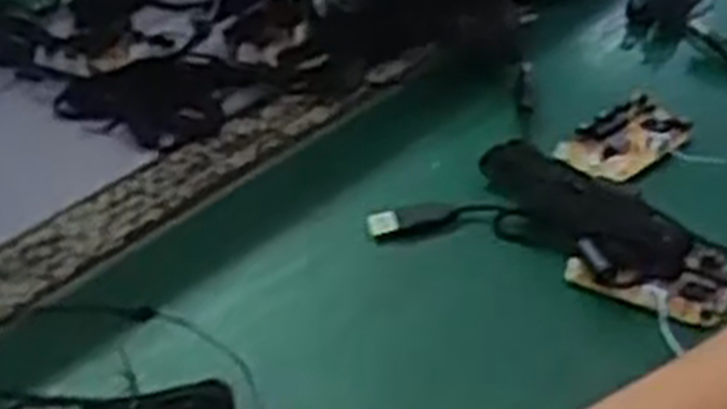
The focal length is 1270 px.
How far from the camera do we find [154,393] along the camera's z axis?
0.59 metres

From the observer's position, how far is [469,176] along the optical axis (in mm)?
729

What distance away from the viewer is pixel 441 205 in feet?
2.25

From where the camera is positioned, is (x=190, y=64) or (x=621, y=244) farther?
(x=190, y=64)

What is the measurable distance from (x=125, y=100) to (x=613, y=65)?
0.30m

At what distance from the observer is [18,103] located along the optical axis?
0.81 metres

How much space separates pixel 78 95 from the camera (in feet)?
2.61

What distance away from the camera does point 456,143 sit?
0.75 metres

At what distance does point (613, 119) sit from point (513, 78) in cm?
7.3

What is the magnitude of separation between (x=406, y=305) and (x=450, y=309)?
2.3 cm

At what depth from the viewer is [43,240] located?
2.263 ft

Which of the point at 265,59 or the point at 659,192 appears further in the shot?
the point at 265,59

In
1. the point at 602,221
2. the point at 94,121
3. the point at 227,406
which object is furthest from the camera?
the point at 94,121

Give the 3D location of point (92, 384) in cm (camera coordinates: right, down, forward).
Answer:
(-12.2, 8.1, 59.2)

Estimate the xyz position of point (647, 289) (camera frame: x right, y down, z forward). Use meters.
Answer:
(0.141, 0.042, 0.624)

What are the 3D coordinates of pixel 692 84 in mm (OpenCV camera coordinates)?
(203, -74, 768)

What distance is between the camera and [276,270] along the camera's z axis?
0.66 m

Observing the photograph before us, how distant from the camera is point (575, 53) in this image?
0.80 meters

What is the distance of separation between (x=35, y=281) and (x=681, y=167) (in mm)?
356

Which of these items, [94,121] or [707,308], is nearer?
[707,308]

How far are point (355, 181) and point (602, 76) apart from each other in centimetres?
16.5

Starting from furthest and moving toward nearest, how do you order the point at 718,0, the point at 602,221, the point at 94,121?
the point at 718,0 > the point at 94,121 > the point at 602,221
